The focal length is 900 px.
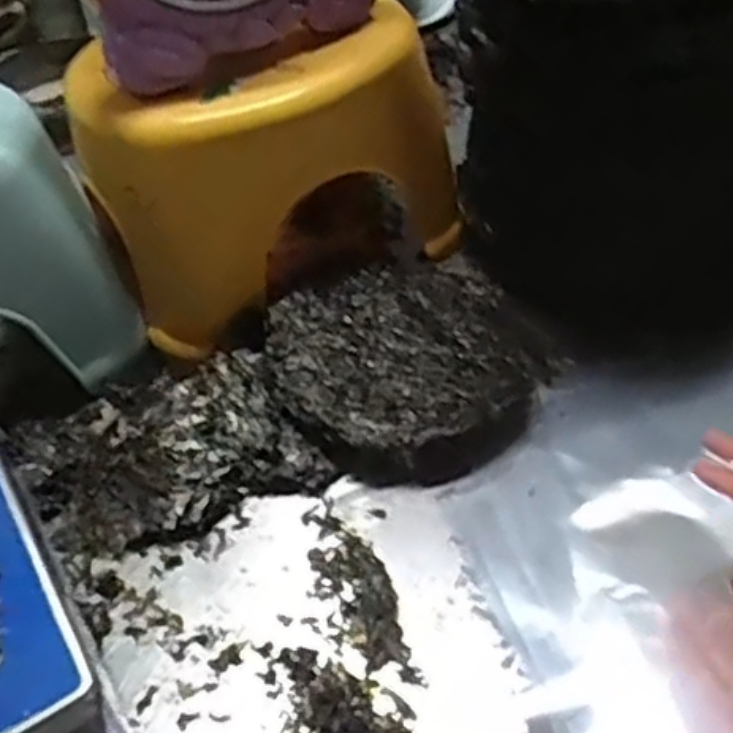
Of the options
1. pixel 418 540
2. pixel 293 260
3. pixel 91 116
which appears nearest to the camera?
pixel 418 540

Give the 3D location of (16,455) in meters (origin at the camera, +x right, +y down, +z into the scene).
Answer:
(-0.243, 0.061, 0.630)

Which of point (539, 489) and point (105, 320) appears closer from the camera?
point (539, 489)

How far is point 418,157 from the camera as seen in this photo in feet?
2.421

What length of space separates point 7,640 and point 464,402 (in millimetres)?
331

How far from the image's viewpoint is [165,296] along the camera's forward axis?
726mm

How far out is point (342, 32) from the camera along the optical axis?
2.309 ft

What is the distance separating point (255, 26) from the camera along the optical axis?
2.199 feet

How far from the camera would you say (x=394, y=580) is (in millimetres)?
563

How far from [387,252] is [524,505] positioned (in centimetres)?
32.8

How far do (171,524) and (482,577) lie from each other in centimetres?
20.5

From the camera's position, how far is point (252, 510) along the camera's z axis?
61.6 cm

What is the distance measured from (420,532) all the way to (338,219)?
35.5 cm

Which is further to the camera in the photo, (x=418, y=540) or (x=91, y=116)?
(x=91, y=116)

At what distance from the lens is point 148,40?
637 millimetres

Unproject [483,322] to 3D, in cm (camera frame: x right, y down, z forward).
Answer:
(9.4, -3.5, 71.8)

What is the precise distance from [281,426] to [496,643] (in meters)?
0.208

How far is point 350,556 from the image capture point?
0.578 metres

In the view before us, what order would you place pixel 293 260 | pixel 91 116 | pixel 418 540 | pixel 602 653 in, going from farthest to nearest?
pixel 293 260 → pixel 91 116 → pixel 418 540 → pixel 602 653

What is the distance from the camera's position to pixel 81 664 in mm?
432

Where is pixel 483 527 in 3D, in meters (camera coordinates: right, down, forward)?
(0.077, 0.106, 0.593)

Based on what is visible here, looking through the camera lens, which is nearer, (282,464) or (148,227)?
(282,464)

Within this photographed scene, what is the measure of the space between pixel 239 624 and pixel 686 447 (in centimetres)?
31.6
